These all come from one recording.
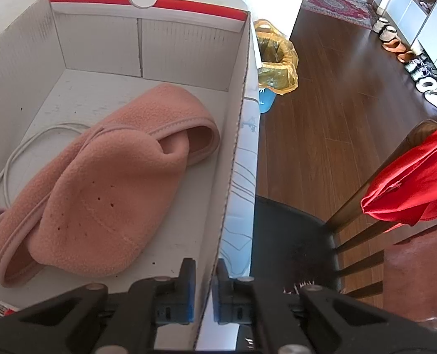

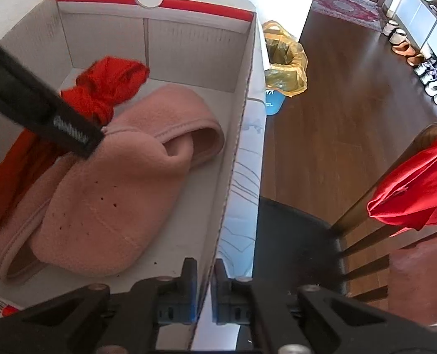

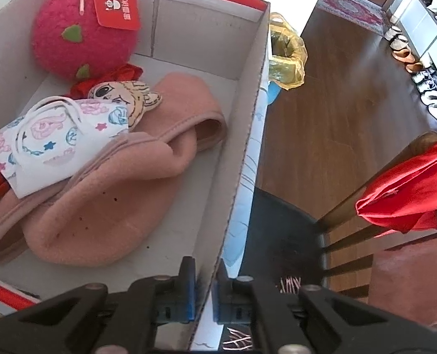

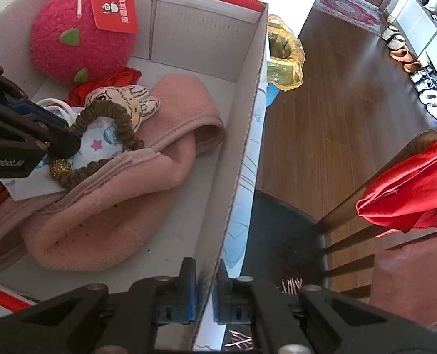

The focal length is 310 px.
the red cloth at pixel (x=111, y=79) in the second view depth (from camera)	9.3 inches
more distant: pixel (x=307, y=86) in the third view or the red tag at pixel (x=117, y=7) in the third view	pixel (x=307, y=86) in the third view
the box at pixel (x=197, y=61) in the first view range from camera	12.0 inches
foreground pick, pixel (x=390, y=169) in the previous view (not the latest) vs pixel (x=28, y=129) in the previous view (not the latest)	pixel (x=28, y=129) in the previous view (not the latest)
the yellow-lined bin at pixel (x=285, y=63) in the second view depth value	48.4 inches
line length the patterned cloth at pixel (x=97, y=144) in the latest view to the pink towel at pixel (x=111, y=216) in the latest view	1.9 inches
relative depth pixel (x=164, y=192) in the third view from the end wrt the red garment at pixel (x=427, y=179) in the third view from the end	-5.8 inches
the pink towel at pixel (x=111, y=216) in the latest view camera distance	7.7 inches
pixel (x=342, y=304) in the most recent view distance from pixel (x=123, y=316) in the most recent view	2.2 inches
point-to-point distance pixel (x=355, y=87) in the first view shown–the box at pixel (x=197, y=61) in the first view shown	63.2 inches
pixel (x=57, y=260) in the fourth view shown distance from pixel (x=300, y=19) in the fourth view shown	52.6 inches
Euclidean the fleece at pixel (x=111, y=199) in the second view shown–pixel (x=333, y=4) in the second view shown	105.1 inches
